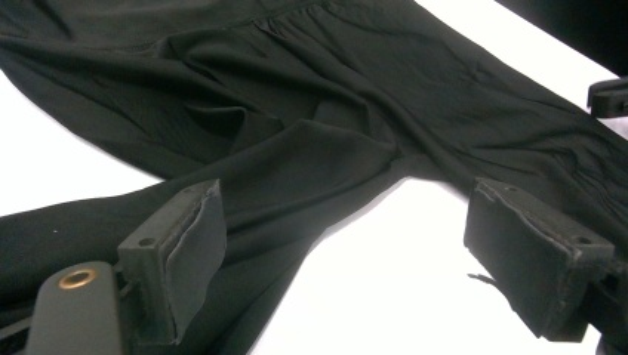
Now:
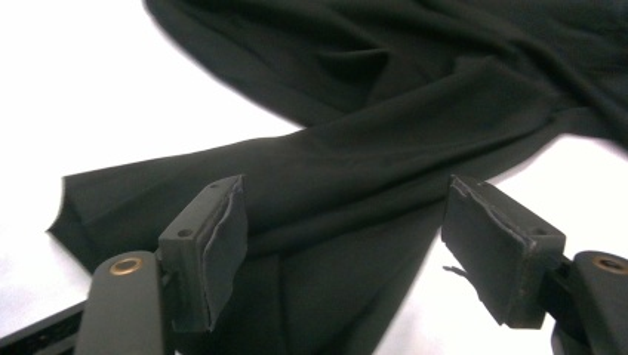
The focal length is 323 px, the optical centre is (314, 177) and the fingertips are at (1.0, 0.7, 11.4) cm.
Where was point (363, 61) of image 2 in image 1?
[225, 116]
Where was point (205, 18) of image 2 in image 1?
[62, 79]
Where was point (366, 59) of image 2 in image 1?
[227, 115]
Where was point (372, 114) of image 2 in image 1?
[229, 164]
